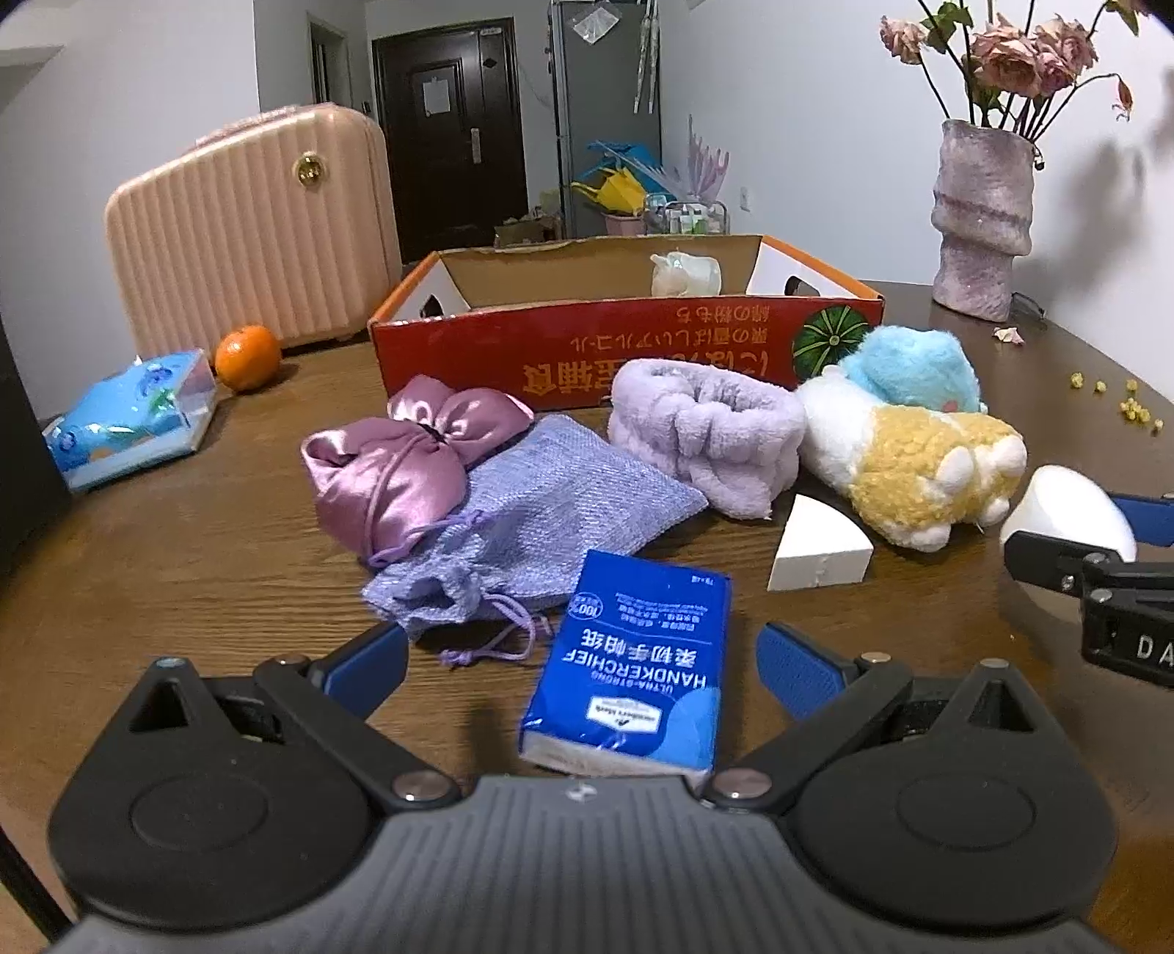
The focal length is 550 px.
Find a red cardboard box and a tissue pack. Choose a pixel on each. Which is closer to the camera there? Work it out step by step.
Red cardboard box: pixel (536, 323), depth ≈ 30.7 cm
Tissue pack: pixel (629, 687), depth ≈ 15.1 cm
Comparison: 15.1 < 30.7
Closer to the camera: tissue pack
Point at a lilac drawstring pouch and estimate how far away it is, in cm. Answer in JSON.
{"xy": [560, 494], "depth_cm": 21.6}
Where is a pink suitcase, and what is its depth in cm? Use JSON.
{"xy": [271, 227], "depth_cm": 40.7}
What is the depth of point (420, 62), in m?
3.374
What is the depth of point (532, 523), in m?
0.212
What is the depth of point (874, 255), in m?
1.052
